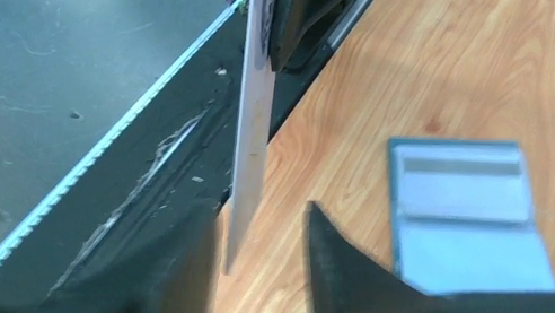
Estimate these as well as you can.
> Can you tell me the distance from the gripper's fingers to the white credit card near (255,75)? (in cm) Answer in a sentence.
The gap between the jaw tips and the white credit card near (255,75) is about 4 centimeters.
